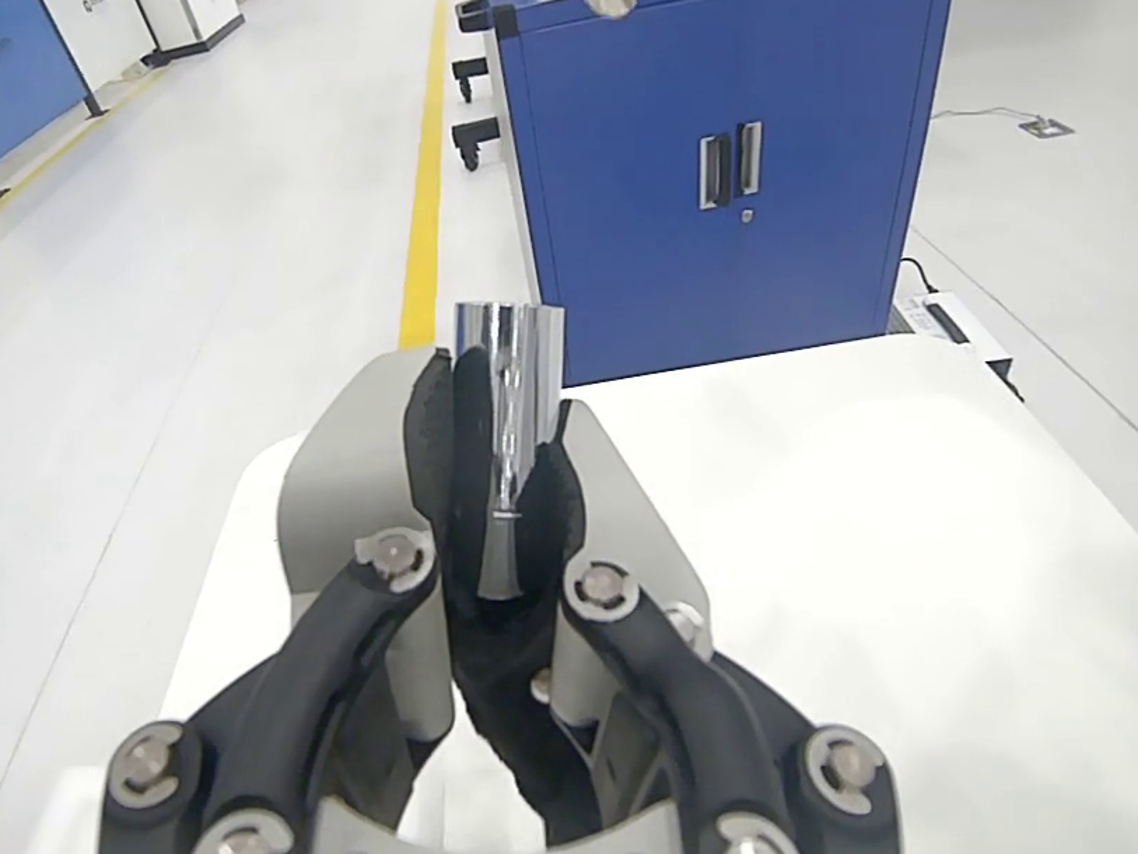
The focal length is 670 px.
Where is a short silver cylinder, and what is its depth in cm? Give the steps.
Location: (517, 338)
Edge pixels: (502, 600), (509, 304)
Size in the image = √((509 - 502)² + (600 - 304)²) = 296 px
Actual size ≈ 4.7 cm
Distance from the camera = focal length · actual size / size in the image = 670 · 4.7 / 296 = 10.6 cm
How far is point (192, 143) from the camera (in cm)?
346.0
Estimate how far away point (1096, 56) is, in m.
2.406
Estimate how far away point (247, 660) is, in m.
0.427
